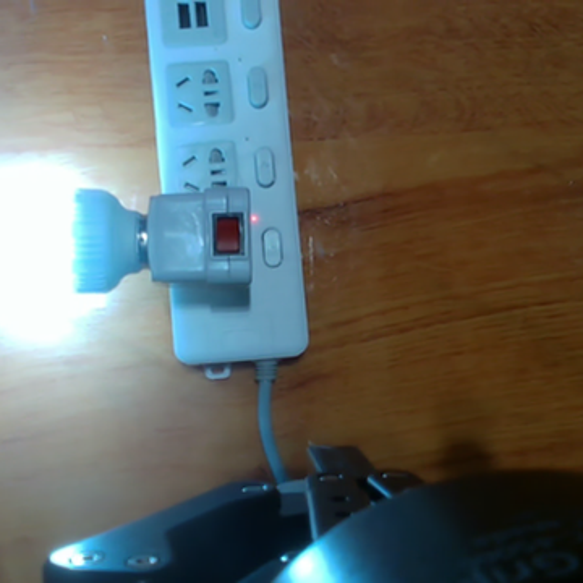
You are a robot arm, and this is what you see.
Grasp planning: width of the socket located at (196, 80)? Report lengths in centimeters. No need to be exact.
Close to 3 cm.
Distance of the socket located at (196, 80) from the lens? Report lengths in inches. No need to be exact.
I'd say 15 in.
